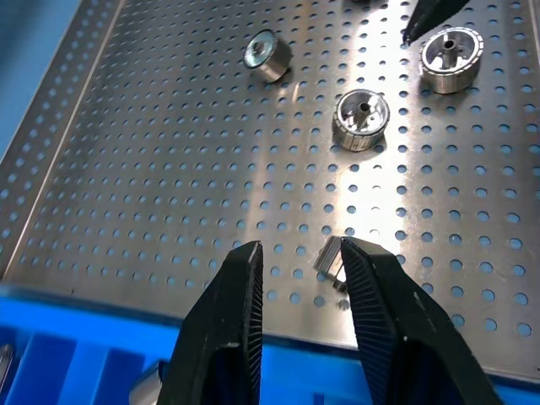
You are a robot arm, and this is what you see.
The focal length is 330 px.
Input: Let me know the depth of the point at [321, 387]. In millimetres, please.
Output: 147 mm from the camera.
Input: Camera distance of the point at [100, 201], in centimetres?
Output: Roughly 30.7 cm.
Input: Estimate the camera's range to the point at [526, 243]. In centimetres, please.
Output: Its depth is about 19.8 cm.
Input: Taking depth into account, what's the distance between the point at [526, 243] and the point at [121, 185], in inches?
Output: Roughly 12.3 in in a straight line.
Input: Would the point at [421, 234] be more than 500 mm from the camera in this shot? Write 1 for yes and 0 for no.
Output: 0
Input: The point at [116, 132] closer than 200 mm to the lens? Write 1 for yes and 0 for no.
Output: 0
